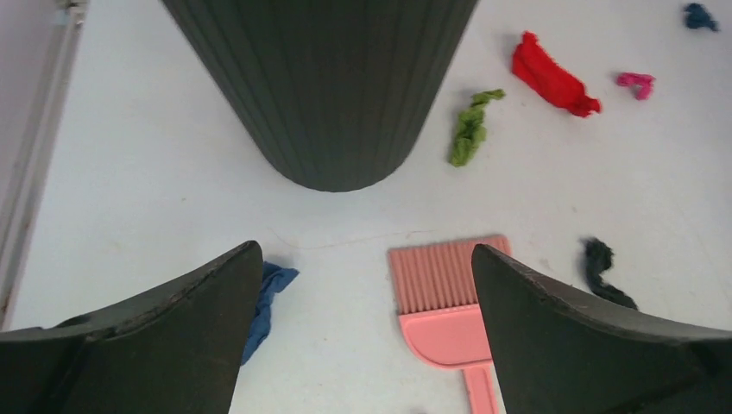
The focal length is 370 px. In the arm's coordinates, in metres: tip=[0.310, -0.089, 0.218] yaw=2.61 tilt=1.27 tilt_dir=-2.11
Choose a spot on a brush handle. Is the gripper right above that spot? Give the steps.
Brush handle: pixel (479, 383)
Spot straight below the gripper: (359, 314)
Error right in the picture ≈ 0.106 m
Error up in the picture ≈ -0.060 m
Picture right, in the arm's axes = (cos(yaw), sin(yaw)) = (cos(2.61), sin(2.61)) = (-0.862, 0.507)
Picture up, in the arm's axes = (-sin(yaw), cos(yaw)) = (-0.507, -0.862)
Move = error right × picture right + error up × picture up = 0.106 × (-0.862, 0.507) + (-0.060) × (-0.507, -0.862) = (-0.061, 0.105) m
Goal = tip + move = (0.310, -0.089) + (-0.061, 0.105) = (0.249, 0.016) m
Distance to move = √((-0.061)² + 0.105²) = 0.121 m
Lined up (within 0.02 m)? 0.121 ≥ 0.02, so no
